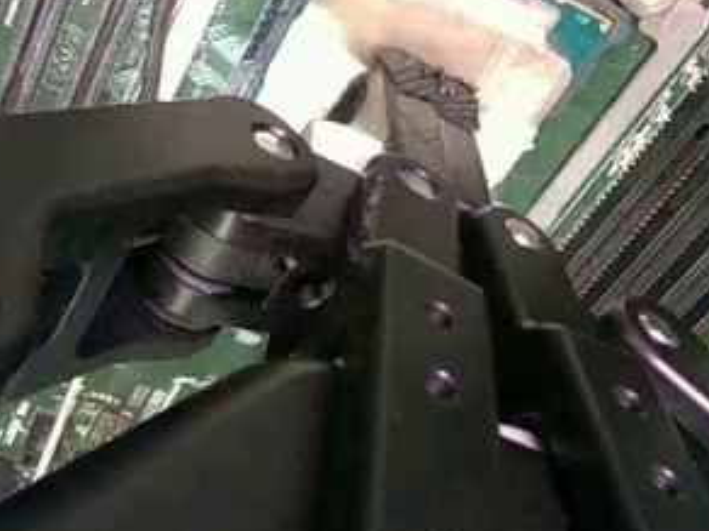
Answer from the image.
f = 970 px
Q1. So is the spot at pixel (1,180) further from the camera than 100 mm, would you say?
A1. no

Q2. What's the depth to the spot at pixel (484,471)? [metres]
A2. That's 0.077 m.

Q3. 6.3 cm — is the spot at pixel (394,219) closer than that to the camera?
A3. no

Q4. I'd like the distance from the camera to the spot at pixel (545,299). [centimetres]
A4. It's roughly 11.7 cm from the lens.

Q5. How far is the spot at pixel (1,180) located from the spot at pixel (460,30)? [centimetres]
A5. Estimated: 8.4 cm.

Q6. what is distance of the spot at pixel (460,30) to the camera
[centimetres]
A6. Roughly 14.5 cm from the viewpoint.

